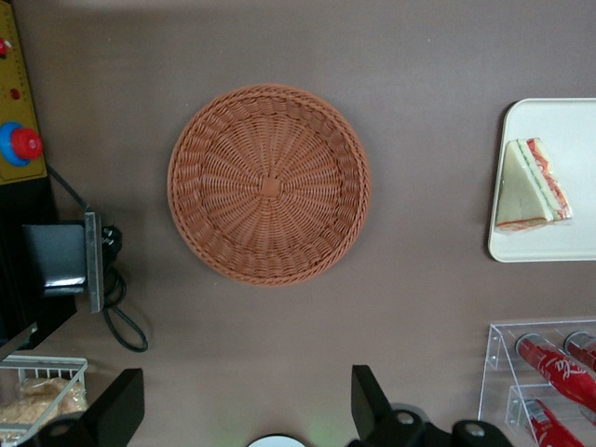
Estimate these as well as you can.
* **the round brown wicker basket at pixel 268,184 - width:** 295 mm
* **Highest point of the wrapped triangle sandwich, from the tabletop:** 104 mm
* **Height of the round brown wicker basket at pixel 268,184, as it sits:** 57 mm
